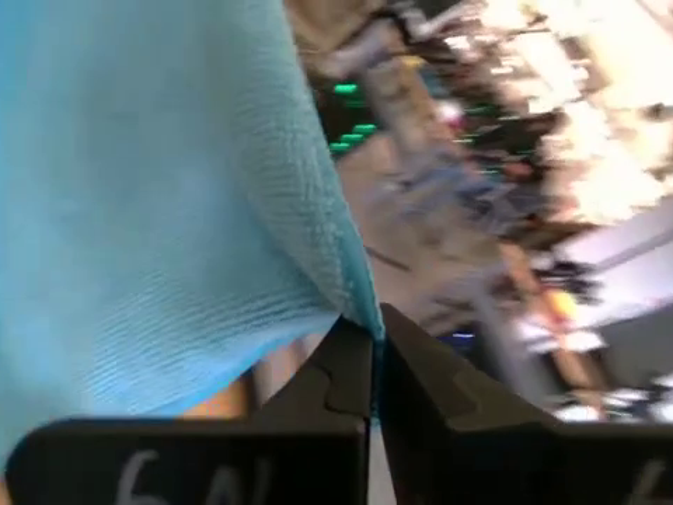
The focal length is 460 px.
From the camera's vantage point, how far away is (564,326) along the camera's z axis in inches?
105.17

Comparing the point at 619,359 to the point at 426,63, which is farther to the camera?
the point at 426,63

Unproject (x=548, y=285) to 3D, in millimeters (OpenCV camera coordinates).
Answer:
(1294, 202, 2845)

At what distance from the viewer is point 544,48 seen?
3234 mm

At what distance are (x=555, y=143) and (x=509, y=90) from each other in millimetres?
492

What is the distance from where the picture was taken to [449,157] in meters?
3.321

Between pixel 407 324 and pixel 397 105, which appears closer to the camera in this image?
pixel 407 324

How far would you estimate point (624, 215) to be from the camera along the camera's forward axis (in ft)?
10.056

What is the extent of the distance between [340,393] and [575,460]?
0.032 meters

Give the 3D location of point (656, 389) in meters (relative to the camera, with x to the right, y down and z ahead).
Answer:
(1.802, 0.770, 2.630)

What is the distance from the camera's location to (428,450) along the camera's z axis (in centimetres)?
6.3

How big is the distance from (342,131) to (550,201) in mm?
1511

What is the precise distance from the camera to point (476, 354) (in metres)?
2.675

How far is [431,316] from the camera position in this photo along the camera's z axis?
3.097 m

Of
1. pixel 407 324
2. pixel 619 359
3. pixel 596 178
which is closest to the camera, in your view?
pixel 407 324

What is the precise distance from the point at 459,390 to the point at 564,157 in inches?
138.58

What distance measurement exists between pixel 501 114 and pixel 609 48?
2.574 ft

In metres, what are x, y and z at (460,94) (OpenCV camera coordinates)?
(0.891, -1.137, 3.339)

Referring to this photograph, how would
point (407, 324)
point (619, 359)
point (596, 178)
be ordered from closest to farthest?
point (407, 324), point (619, 359), point (596, 178)

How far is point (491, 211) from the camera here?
3276 millimetres

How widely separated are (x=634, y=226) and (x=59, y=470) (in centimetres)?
357.9

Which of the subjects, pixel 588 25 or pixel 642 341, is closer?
pixel 642 341

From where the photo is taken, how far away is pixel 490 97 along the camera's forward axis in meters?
3.292
